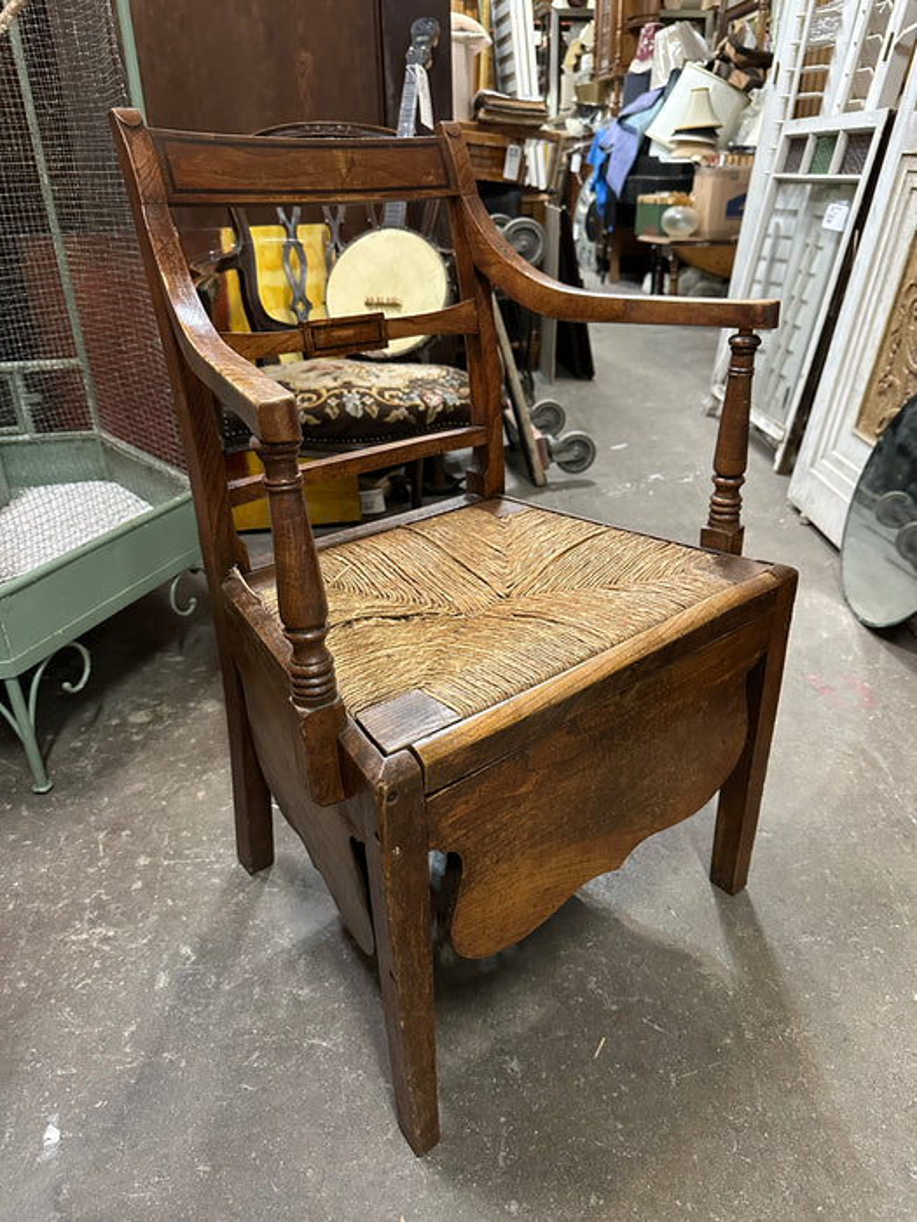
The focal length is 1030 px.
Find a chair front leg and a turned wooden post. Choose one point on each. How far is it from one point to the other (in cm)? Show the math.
Chair front leg: pixel (406, 945), depth ≈ 97.7 cm
Turned wooden post: pixel (303, 620), depth ≈ 89.7 cm
Difference across the image ≈ 32.0 cm
Depth difference = 97.7 − 89.7 = 8.0 cm
Distance = √(difference across the image² + depth difference²) = √(32.0² + 8.0²) = 33.0 cm
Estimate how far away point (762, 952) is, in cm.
132.3
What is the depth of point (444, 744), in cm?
92.0
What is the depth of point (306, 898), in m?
1.416
